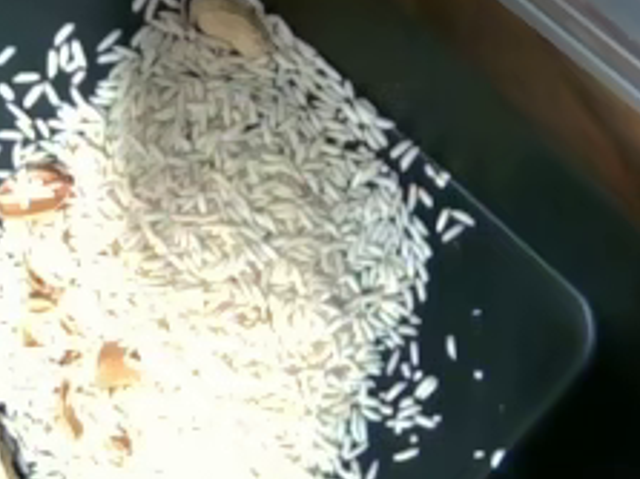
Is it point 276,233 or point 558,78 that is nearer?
point 276,233

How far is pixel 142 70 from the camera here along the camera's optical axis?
0.22 m

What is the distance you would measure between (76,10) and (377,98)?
0.250 feet

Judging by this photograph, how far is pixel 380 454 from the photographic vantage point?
0.25 meters

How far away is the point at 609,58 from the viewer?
248 millimetres

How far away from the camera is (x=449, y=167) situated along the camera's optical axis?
0.24 metres

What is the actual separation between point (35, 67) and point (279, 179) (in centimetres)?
6.5

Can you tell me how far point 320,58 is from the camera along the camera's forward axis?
23.1 cm

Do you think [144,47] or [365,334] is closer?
[144,47]

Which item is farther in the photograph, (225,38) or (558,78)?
(558,78)

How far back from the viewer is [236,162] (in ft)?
0.74

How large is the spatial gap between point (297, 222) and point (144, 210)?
37mm

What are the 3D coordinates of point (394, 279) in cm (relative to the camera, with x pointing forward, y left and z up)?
(24.1, -1.7, -1.0)

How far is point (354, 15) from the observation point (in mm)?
208

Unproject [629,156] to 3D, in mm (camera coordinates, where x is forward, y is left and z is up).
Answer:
(258, -77, 21)

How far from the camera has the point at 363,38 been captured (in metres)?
0.21

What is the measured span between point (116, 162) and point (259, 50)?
0.144 ft

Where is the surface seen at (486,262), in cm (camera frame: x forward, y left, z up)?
(24.8, -4.0, -0.6)

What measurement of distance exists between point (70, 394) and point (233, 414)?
0.134 feet

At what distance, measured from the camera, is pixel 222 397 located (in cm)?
23.0

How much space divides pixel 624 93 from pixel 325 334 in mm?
96
